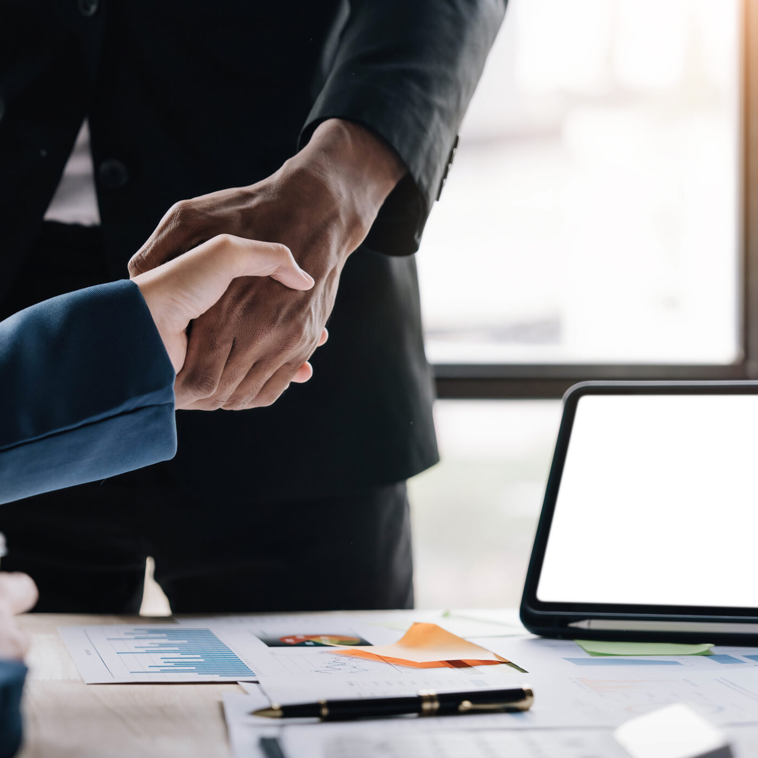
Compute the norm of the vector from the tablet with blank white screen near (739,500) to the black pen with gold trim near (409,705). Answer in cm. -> It's about 33.3 centimetres.
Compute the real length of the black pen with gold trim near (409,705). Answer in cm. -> Maybe 13.6 centimetres.
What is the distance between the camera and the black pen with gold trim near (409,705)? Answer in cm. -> Close to 68.0 centimetres.
